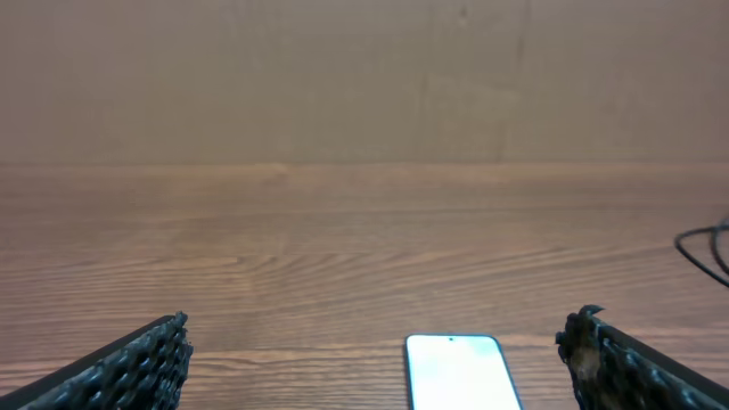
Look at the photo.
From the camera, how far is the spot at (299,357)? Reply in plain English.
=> In this image, the depth of the spot at (299,357) is roughly 11.4 inches.
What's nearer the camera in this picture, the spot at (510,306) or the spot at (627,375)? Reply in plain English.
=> Between the spot at (627,375) and the spot at (510,306), the nearer to the camera turns out to be the spot at (627,375).
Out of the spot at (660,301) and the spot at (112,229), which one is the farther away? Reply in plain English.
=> Checking the spot at (660,301) against the spot at (112,229), the farther from the camera turns out to be the spot at (112,229).
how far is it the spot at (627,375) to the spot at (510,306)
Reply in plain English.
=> Going straight from the spot at (627,375) to the spot at (510,306) covers 11.3 inches.
